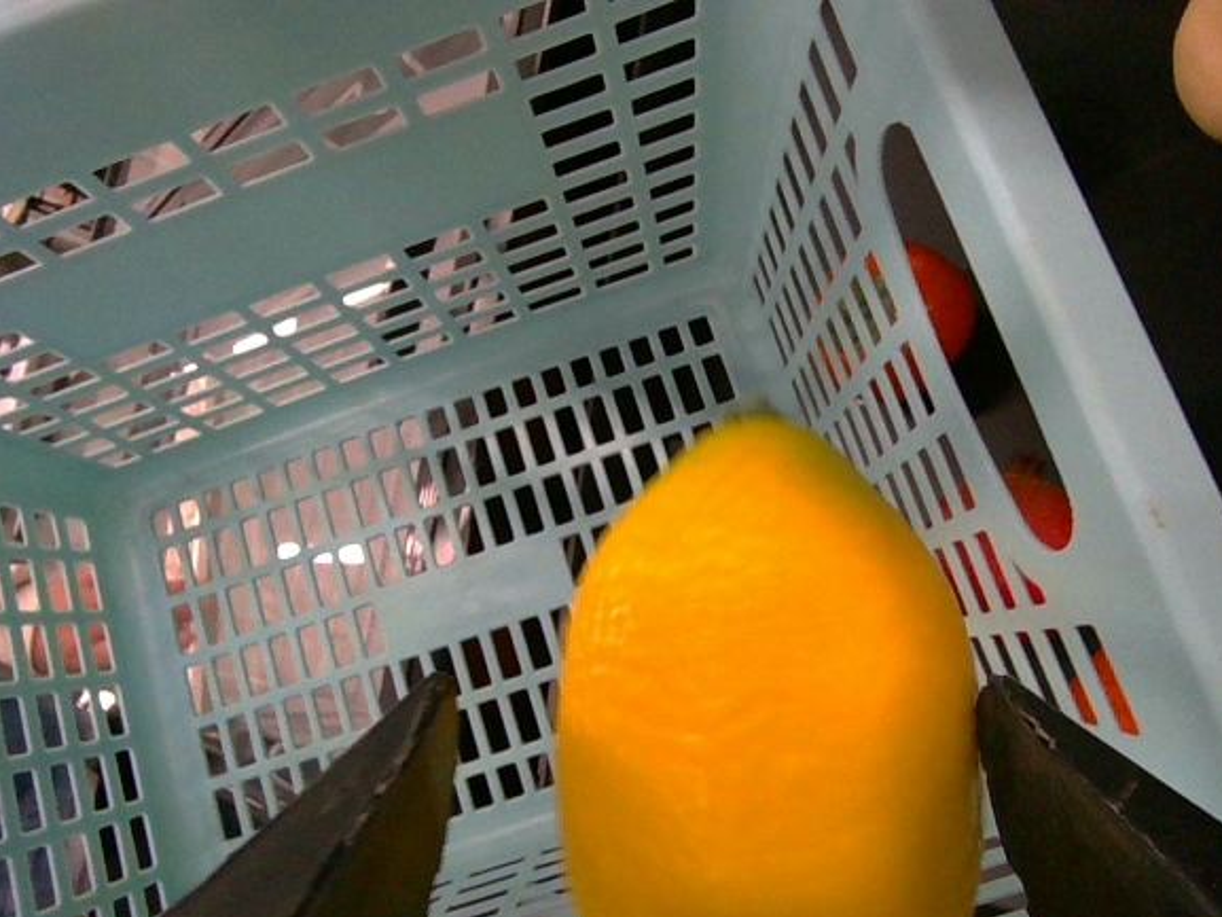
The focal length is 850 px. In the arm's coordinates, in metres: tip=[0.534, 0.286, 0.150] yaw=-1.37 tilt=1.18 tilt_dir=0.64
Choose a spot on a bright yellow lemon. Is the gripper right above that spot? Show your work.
Bright yellow lemon: at (767, 721)
Where the gripper would land: (705, 707)
Offset right in the picture ≈ 0.012 m
Offset up in the picture ≈ -0.003 m
Picture right, in the arm's axes = (cos(yaw), sin(yaw)) = (cos(-1.37), sin(-1.37)) = (0.199, -0.980)
Picture up, in the arm's axes = (-sin(yaw), cos(yaw)) = (0.980, 0.199)
Move = offset right × picture right + offset up × picture up = 0.012 × (0.199, -0.980) + (-0.003) × (0.980, 0.199) = (-0.001, -0.012) m
Target = tip + move = (0.534, 0.286) + (-0.001, -0.012) = (0.533, 0.274) m
Length of the move = √((-0.001)² + (-0.012)²) = 0.012 m
Lined up (within 0.02 m)? 0.012 < 0.02, so yes
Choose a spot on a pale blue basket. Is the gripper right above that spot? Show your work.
Pale blue basket: at (280, 318)
Where the gripper would land: (705, 707)
Offset right in the picture ≈ -0.207 m
Offset up in the picture ≈ 0.181 m
Picture right, in the arm's axes = (cos(yaw), sin(yaw)) = (cos(-1.37), sin(-1.37)) = (0.199, -0.980)
Picture up, in the arm's axes = (-sin(yaw), cos(yaw)) = (0.980, 0.199)
Move = offset right × picture right + offset up × picture up = -0.207 × (0.199, -0.980) + 0.181 × (0.980, 0.199) = (0.136, 0.239) m
Target = tip + move = (0.534, 0.286) + (0.136, 0.239) = (0.670, 0.525) m
Length of the move = √(0.136² + 0.239²) = 0.275 m
Lined up (within 0.02 m)? 0.275 ≥ 0.02, so no
